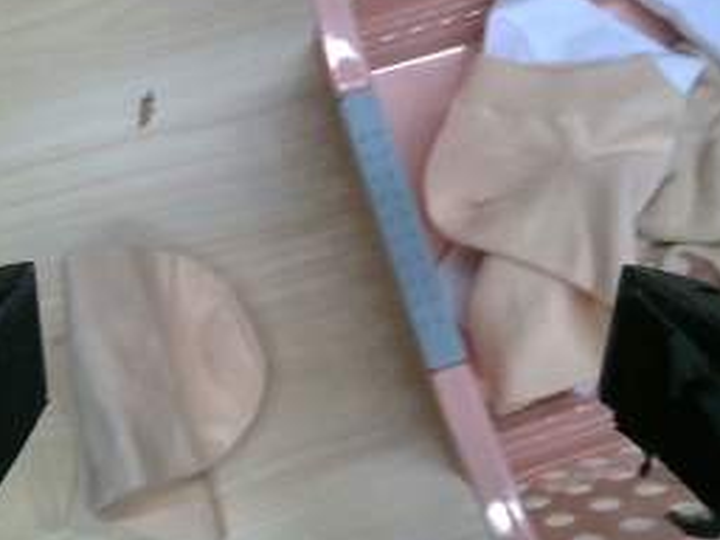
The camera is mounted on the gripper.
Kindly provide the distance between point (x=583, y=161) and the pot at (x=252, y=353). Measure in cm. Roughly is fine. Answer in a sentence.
I can't spot any pot.
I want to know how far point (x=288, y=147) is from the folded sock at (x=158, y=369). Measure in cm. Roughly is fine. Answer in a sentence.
The Euclidean distance from point (x=288, y=147) to the folded sock at (x=158, y=369) measures 10 cm.
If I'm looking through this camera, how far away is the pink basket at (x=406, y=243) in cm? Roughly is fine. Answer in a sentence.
As far as I can tell, the pink basket at (x=406, y=243) is 17 cm from the camera.
